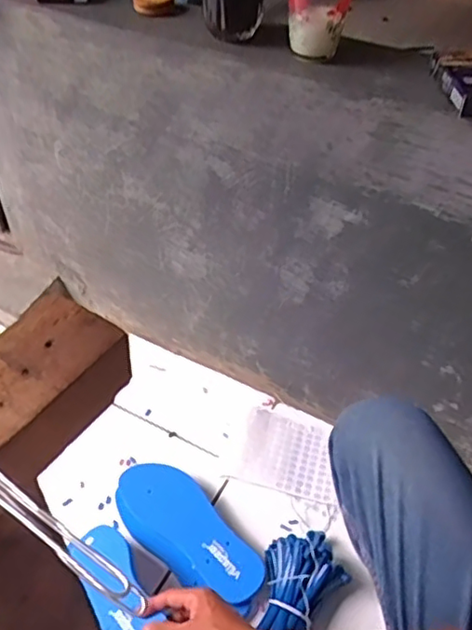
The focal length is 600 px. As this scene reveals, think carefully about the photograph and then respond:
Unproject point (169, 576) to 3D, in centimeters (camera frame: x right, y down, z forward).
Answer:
(-8.5, 33.6, 76.5)

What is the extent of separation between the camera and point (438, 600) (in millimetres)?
496

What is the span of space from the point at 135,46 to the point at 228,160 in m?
0.164

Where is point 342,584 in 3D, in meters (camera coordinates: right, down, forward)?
(0.128, 0.325, 0.723)

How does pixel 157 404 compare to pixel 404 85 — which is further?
pixel 157 404

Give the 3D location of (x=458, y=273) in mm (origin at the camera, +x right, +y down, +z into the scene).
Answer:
(238, -44, 651)

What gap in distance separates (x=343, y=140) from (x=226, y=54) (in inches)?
5.97

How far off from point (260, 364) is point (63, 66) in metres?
0.498

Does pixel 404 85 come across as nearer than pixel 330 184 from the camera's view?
Yes

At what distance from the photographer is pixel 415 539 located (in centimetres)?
51.9

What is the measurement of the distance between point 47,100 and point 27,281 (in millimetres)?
368

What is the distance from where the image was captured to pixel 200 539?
776 millimetres

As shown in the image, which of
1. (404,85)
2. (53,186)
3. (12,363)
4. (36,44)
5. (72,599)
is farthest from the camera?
(53,186)

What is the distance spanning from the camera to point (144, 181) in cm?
81.6

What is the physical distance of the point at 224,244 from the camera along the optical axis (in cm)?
81.2

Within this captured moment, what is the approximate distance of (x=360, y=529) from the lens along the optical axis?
1.791ft

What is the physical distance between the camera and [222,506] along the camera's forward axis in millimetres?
845

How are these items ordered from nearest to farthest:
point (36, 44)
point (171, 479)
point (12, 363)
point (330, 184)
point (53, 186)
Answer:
point (12, 363) < point (330, 184) < point (36, 44) < point (171, 479) < point (53, 186)

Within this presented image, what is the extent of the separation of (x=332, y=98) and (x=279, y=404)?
1.634 ft

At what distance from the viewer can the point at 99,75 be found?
73.4cm

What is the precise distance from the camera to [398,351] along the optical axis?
0.765 m

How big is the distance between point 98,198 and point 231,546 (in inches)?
20.54

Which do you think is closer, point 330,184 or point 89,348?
point 89,348
